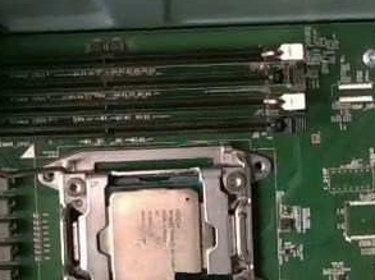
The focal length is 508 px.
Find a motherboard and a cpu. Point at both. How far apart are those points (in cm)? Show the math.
Motherboard: pixel (360, 216), depth ≈ 22.5 cm
Cpu: pixel (155, 237), depth ≈ 21.7 cm
Difference across the image ≈ 9.1 cm
Depth difference = 22.5 - 21.7 = 0.8 cm
Total distance = √(difference across the image² + depth difference²) = √(9.1² + 0.8²) = 9.1 cm
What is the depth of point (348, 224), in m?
0.225
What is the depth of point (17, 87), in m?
0.226
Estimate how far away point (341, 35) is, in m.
0.226
